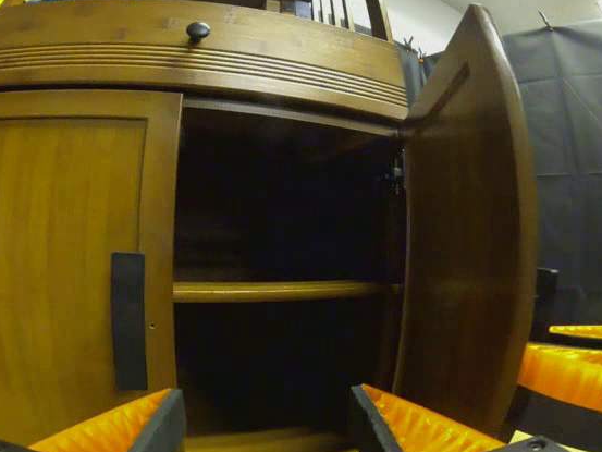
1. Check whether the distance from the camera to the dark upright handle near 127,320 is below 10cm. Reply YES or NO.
NO.
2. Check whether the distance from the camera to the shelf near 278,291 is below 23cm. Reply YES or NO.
NO.
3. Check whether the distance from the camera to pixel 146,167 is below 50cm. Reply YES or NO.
YES.
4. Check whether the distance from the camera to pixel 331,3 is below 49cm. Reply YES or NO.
NO.
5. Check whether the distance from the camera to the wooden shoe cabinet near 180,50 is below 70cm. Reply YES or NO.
YES.
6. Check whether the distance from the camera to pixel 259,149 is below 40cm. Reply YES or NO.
NO.
